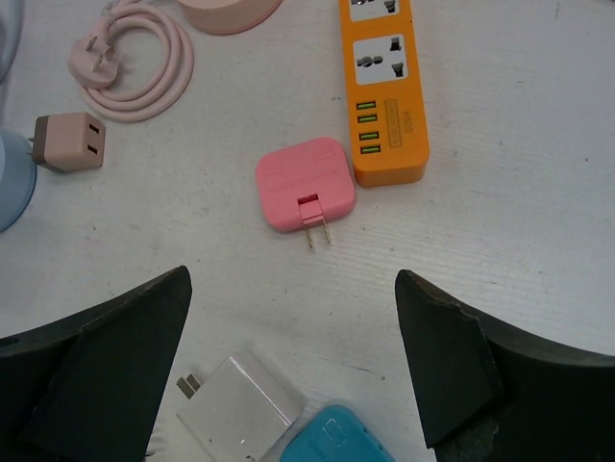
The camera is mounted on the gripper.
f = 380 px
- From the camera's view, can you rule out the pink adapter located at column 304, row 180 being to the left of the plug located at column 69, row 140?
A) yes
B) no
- A
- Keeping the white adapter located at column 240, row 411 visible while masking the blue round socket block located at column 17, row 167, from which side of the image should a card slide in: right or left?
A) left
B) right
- A
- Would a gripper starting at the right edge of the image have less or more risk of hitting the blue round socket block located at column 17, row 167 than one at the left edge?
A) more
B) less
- B
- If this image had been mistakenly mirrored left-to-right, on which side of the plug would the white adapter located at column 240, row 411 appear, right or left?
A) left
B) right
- A
